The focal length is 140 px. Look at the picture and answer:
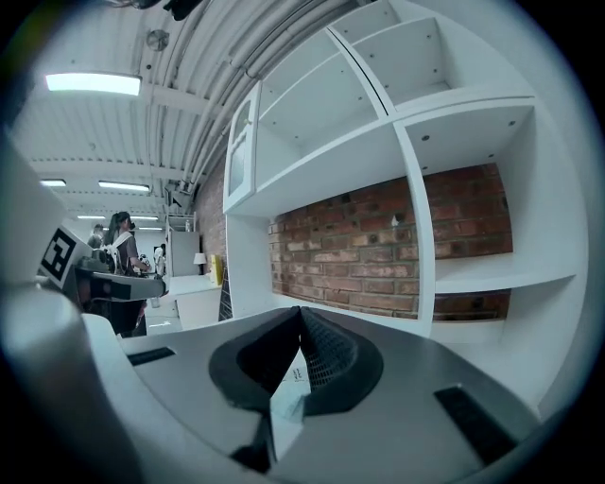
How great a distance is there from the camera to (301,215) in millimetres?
725

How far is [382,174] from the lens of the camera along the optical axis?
349mm

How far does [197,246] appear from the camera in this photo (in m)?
2.261

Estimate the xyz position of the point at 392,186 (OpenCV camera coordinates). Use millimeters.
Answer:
(318, -184, 436)

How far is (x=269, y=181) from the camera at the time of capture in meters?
0.385

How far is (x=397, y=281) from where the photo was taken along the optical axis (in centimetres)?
42.9

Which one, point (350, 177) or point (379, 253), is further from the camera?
point (379, 253)

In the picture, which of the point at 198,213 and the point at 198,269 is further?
the point at 198,213

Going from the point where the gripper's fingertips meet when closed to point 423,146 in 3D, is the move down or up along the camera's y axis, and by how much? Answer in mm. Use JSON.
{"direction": "up", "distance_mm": 226}

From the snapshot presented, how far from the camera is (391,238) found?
1.462 ft

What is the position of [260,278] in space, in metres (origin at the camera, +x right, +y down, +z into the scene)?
(-0.222, 0.211, 0.731)

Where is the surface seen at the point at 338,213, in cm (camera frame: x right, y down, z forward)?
(15.4, -10.8, 58.3)

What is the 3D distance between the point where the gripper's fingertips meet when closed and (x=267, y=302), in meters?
0.727

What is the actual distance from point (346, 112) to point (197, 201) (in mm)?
3694

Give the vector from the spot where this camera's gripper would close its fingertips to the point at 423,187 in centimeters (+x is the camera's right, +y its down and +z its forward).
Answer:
(17.2, -12.3, 4.8)

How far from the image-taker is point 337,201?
0.584 metres

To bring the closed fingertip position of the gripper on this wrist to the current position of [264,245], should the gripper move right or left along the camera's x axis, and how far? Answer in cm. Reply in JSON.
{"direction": "left", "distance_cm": 20.2}

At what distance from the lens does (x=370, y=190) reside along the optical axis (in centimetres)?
49.3

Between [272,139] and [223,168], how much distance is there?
5.190 ft

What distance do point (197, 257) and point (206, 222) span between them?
0.612 meters

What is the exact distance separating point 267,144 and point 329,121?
0.272 m

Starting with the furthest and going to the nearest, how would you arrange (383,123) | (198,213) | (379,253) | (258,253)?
(198,213) > (258,253) > (379,253) > (383,123)

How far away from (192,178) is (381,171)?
10.392ft

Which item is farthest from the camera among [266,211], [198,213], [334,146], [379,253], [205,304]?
[198,213]

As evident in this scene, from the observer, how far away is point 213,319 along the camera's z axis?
1.188 metres

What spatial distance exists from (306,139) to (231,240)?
59.8cm

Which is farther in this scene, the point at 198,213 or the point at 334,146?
the point at 198,213
